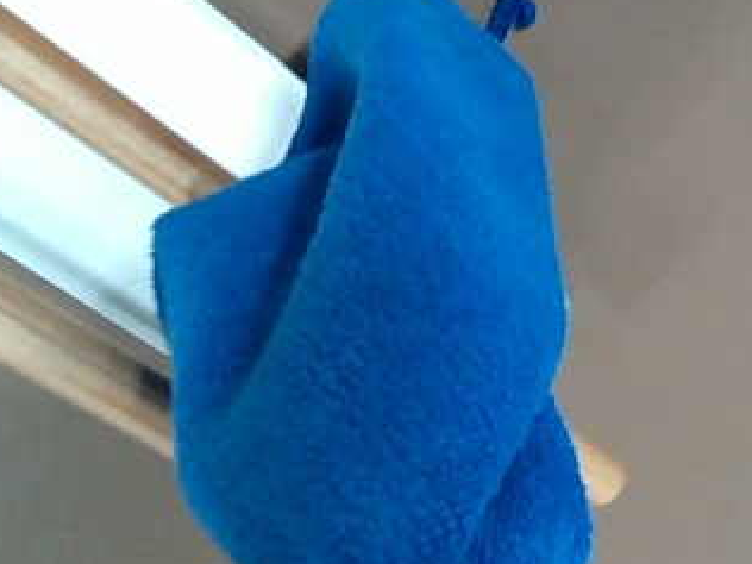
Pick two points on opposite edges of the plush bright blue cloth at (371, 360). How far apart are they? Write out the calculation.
Actual span ≈ 6.8 cm
Edge pixels: (175, 384), (563, 338)
Span in pixels = sqrt((563 - 175)^2 + (384 - 338)^2) = 391 px
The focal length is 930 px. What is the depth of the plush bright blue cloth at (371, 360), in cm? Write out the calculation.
Distance from the camera = focal length * actual span / span in pixels = 930 * 6.8 / 391 = 16.2 cm
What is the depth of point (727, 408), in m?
0.41
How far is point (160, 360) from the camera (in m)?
0.33
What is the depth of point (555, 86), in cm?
34.4
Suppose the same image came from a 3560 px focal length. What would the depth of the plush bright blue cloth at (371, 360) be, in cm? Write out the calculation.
Distance from the camera = focal length * actual span / span in pixels = 3560 * 6.8 / 391 = 61.9 cm
